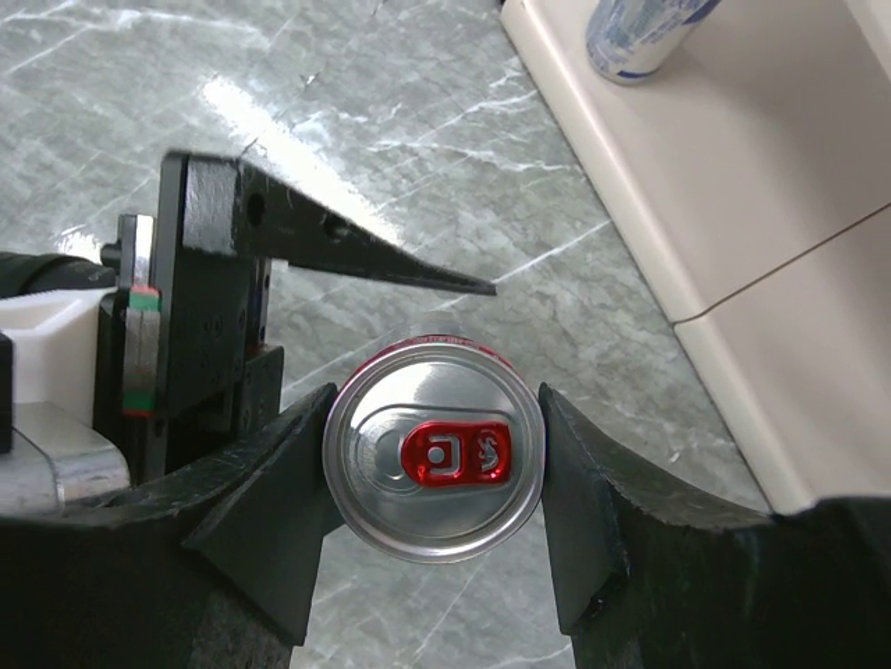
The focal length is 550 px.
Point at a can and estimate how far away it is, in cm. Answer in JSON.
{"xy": [435, 442], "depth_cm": 12.4}
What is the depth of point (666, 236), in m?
0.33
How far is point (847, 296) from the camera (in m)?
0.34
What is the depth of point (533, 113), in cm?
35.8
